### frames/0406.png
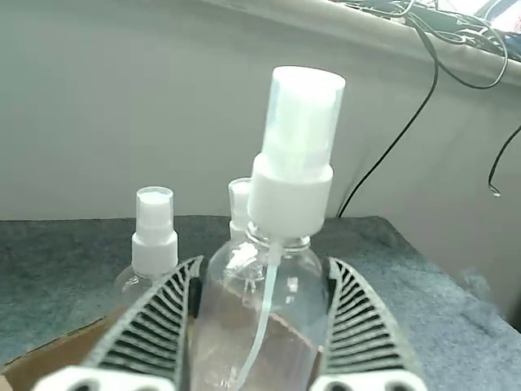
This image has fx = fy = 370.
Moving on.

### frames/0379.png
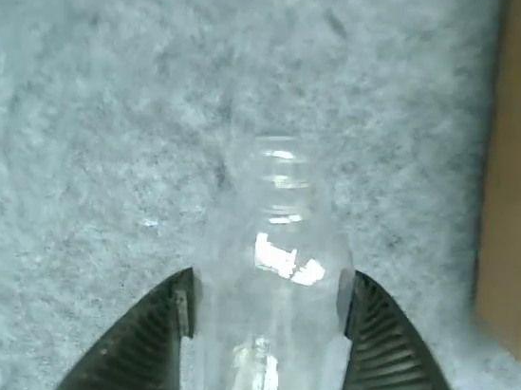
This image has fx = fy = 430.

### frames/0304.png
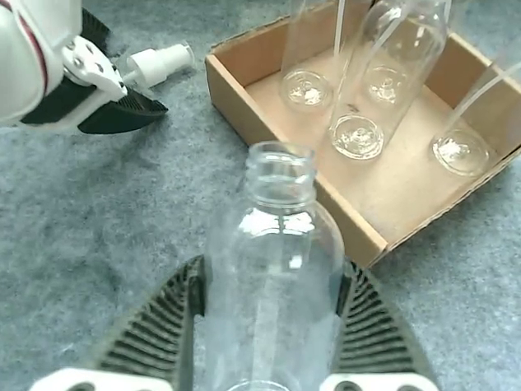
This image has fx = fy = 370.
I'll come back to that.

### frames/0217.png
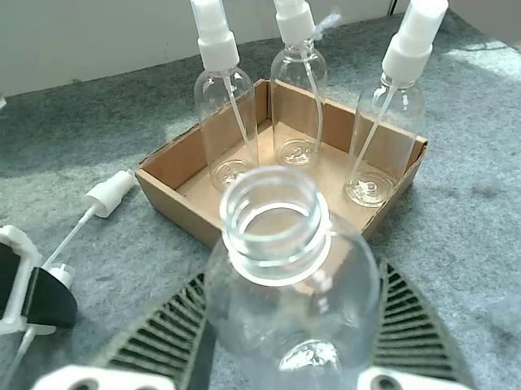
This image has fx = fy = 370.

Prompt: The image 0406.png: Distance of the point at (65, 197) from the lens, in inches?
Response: Maybe 15.3 inches.

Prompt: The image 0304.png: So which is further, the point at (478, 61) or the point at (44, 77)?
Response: Farther: the point at (478, 61)

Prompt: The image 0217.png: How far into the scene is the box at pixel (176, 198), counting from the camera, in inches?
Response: Around 9.5 inches.

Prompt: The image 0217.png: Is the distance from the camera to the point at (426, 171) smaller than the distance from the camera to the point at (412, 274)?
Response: No.

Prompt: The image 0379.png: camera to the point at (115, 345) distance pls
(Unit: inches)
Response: It's about 3.6 inches away.

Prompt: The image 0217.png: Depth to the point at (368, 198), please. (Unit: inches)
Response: Approximately 11.0 inches.

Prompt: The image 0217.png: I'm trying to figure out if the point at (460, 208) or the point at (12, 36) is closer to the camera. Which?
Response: The nearer one is the point at (460, 208).

